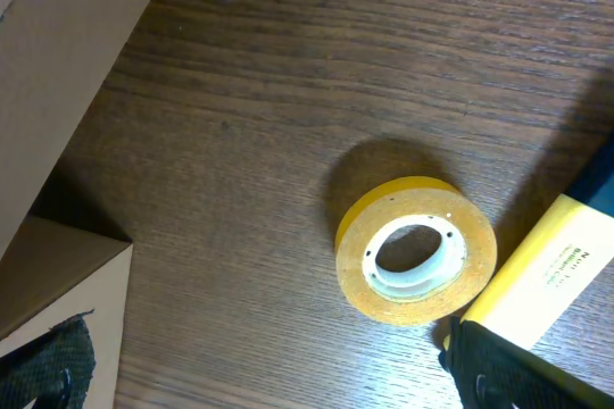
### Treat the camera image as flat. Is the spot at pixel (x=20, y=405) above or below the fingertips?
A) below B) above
A)

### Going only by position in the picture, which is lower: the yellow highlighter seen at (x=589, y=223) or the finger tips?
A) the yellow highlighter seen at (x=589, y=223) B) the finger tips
B)

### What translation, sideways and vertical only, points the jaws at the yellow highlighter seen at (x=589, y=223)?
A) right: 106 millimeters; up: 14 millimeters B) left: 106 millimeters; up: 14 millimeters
A)

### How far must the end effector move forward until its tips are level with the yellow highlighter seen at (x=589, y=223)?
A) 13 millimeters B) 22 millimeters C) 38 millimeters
C)

